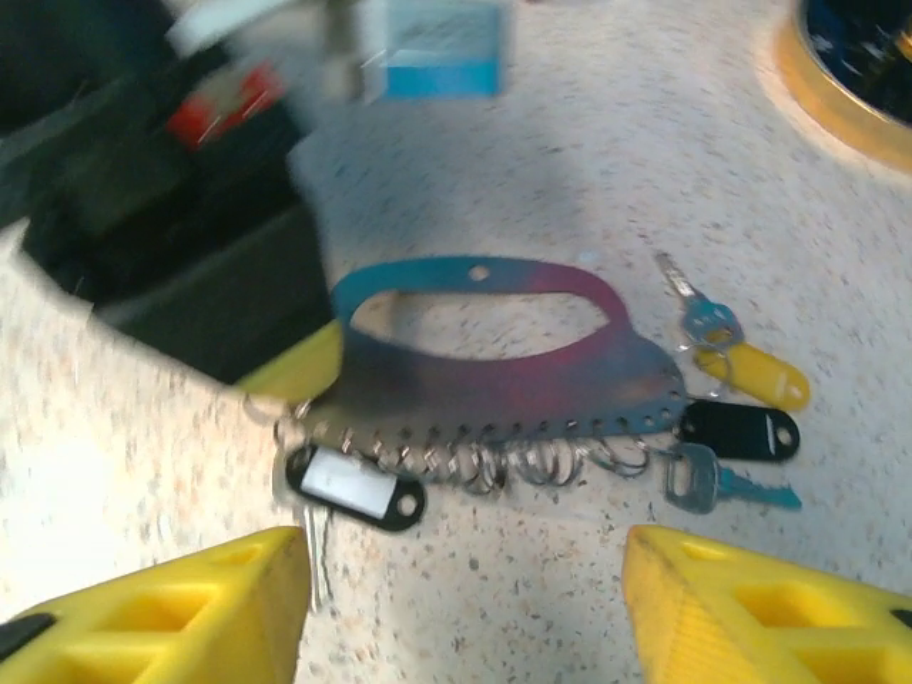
[request] Write the position of the white label relative to the camera as x, y, z, in mm, using the axes x right, y down, z forward.
[reply] -37, 47, 190
[request] Where is the plain black tag located with respect to the camera? Answer as x, y, z in mm, with axes x right, y down, z forward.
[reply] 108, 31, 213
